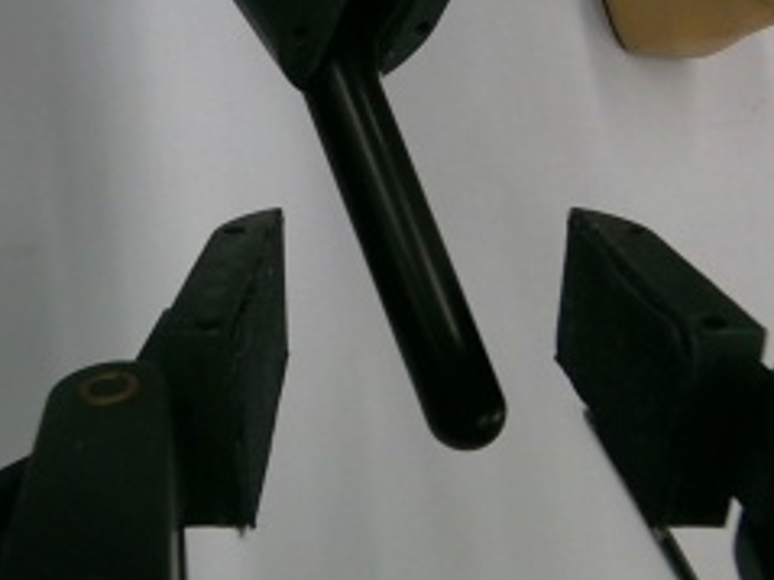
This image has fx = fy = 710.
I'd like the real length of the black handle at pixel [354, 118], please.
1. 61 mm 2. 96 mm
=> 1.
